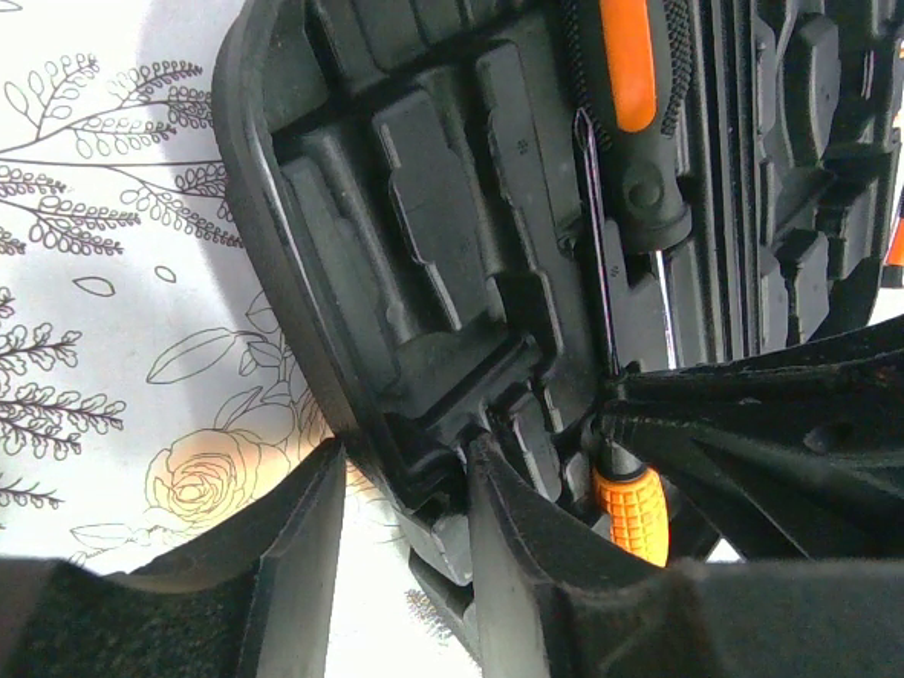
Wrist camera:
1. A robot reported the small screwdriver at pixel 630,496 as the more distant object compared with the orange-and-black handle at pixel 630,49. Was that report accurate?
yes
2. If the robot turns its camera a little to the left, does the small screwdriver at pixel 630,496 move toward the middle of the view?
no
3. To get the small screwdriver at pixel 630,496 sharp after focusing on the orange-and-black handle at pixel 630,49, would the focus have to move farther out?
yes
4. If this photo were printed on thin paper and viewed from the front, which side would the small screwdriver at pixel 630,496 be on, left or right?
right
